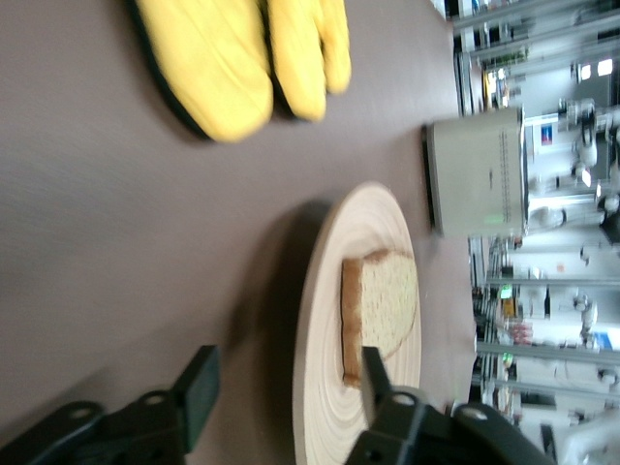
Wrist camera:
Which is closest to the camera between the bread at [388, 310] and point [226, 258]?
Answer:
point [226, 258]
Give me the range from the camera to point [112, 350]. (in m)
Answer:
0.161 m from the camera.
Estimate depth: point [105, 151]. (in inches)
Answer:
Roughly 6.4 in.
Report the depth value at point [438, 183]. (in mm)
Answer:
It's 751 mm away.
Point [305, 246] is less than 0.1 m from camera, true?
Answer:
No.
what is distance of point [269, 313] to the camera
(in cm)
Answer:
Somewhere near 26.3 cm.
